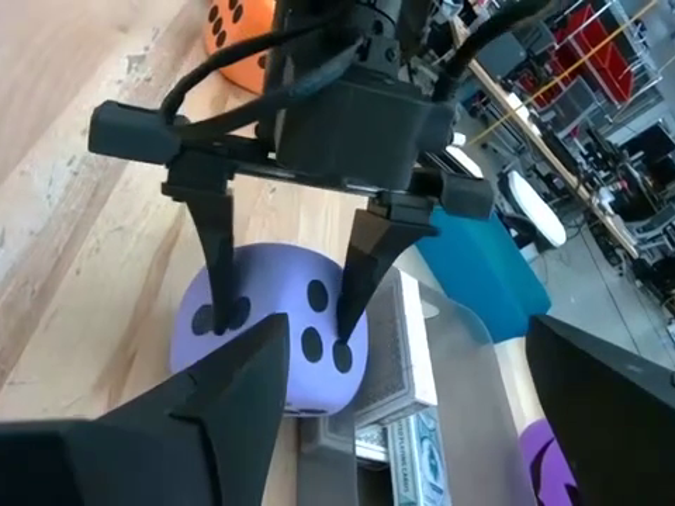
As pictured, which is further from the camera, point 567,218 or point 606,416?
point 567,218

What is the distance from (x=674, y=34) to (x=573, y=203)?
292.3cm

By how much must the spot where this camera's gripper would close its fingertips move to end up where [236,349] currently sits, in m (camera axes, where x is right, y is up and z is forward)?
(-0.037, 0.001, -0.023)

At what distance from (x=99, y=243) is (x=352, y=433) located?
0.183m

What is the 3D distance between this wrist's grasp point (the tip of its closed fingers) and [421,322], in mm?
190

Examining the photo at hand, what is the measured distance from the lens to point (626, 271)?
15.754 feet

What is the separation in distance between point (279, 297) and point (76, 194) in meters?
0.155

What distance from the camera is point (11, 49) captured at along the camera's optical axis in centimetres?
30.2

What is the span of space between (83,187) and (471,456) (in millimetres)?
311

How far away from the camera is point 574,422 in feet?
0.271

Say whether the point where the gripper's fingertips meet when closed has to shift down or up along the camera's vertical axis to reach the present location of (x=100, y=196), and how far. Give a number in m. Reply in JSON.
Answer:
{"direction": "up", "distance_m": 0.054}

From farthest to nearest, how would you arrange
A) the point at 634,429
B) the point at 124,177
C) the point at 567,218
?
the point at 567,218, the point at 124,177, the point at 634,429

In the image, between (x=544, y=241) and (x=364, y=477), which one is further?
(x=544, y=241)

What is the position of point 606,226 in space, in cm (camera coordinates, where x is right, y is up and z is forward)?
(160.9, 15.5, 259.1)

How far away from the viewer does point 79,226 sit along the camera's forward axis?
269mm

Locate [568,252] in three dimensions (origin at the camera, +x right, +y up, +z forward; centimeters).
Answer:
(233.4, 0.7, 440.7)

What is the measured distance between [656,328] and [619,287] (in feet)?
1.816

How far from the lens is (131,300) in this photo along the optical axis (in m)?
0.267

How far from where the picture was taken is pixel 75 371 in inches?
8.96

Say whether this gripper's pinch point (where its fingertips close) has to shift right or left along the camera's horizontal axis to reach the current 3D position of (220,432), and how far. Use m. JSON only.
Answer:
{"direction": "left", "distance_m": 0.035}

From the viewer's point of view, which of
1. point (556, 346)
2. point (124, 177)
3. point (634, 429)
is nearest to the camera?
point (634, 429)

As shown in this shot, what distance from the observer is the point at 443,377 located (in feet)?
1.189

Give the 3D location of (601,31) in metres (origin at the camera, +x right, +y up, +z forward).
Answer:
(2.445, 2.054, 4.015)

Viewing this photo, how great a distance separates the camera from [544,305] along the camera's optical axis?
1.851 ft

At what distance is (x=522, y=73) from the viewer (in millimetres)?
2300

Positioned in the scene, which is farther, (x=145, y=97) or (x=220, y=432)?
(x=145, y=97)

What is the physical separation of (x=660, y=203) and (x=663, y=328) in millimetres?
1348
